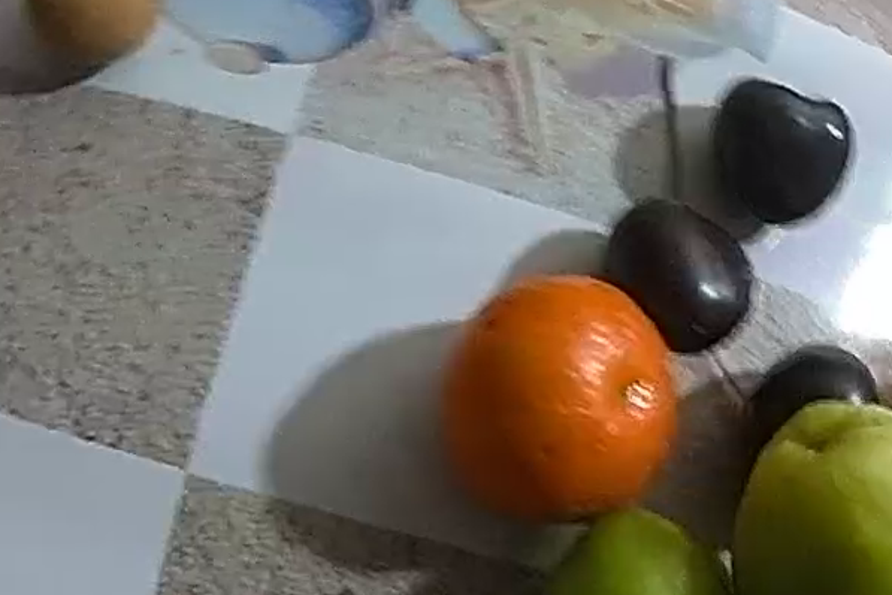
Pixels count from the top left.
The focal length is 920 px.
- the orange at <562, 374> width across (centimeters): 3.4
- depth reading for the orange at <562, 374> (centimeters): 12.5
